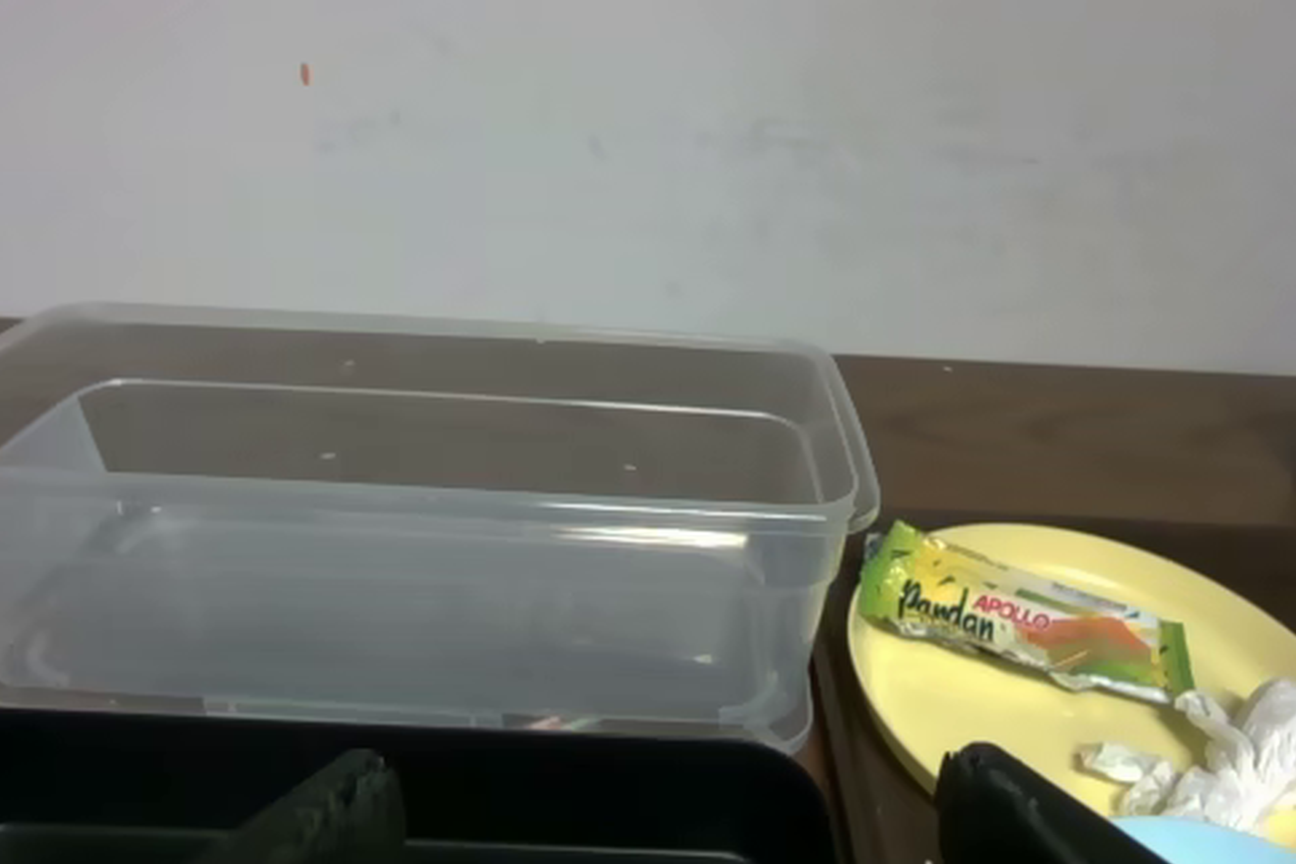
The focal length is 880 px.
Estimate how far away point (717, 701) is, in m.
0.31
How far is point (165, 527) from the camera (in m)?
0.27
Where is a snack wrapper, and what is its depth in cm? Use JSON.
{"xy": [953, 599], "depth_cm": 35.9}
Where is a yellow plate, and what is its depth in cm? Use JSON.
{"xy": [953, 698], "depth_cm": 33.3}
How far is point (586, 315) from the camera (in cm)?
59.9
